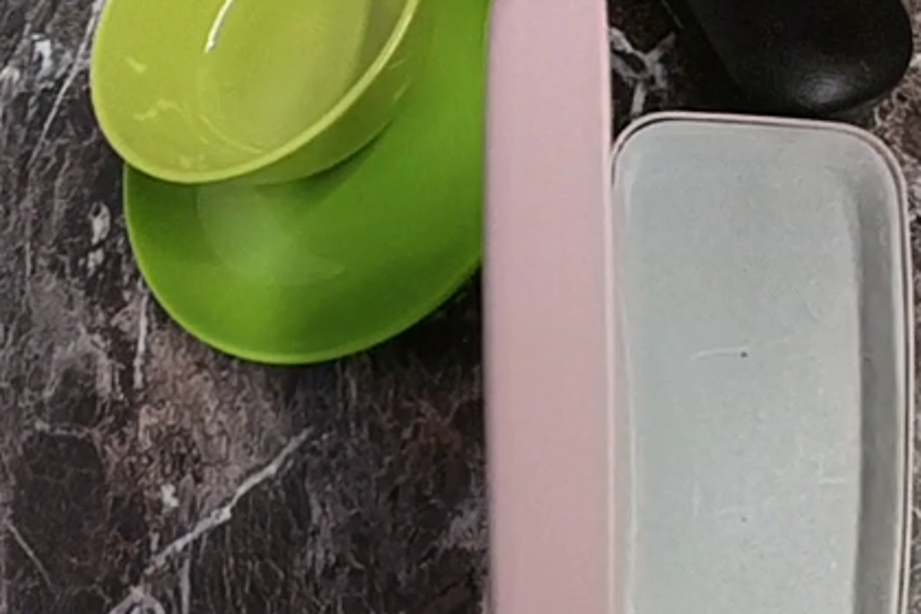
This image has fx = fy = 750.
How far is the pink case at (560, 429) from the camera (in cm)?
7.8
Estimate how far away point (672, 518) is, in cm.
16.2
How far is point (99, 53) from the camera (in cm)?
19.1
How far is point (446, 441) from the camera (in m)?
0.22
